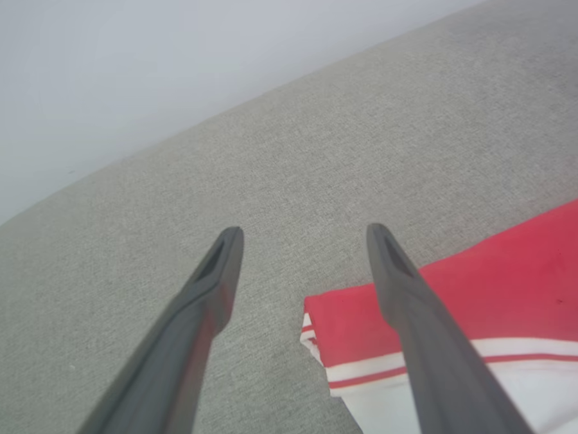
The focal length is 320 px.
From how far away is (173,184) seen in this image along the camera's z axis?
0.35 meters

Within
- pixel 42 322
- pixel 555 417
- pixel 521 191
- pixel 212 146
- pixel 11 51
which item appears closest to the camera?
pixel 555 417

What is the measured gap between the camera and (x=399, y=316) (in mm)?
76

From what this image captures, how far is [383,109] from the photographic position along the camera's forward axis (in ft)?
1.08

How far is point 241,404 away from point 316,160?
21.2 centimetres

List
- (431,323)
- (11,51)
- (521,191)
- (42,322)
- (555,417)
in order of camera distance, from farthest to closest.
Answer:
(11,51) → (42,322) → (521,191) → (555,417) → (431,323)

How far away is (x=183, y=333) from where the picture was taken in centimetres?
7.4

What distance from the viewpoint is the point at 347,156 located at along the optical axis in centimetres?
30.0

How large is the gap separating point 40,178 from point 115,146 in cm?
14.0

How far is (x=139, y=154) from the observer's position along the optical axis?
16.86 inches

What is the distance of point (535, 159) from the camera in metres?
0.24

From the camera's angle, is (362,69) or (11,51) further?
(11,51)

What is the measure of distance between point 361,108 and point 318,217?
151 millimetres

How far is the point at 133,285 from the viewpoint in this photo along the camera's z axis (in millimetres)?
281

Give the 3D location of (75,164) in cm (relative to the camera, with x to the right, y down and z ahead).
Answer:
(-37.3, -9.2, 58.3)

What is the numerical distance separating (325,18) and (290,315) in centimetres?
52.7

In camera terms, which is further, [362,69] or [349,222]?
[362,69]

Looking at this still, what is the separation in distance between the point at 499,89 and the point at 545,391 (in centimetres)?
28.0

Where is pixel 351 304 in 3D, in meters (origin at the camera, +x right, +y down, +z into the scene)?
(0.043, 0.059, 0.212)

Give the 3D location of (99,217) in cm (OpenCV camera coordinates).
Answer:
(-20.3, 0.0, 36.0)

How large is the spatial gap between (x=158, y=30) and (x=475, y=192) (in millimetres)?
494

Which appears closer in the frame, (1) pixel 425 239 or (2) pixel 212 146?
(1) pixel 425 239

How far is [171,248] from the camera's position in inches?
11.54
